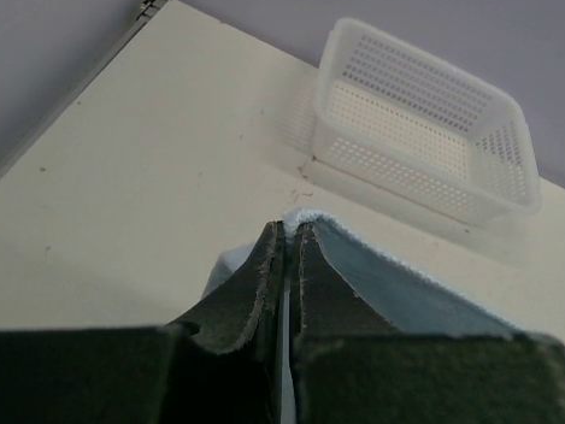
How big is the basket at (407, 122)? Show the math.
Actual size ~ 35.0 cm
Edges: (317, 82), (538, 176)
Size in the image = sqrt((538 - 317)**2 + (176 - 82)**2) = 240 px
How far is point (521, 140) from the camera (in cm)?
73.0
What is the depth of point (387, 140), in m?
0.754
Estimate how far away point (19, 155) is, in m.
0.501
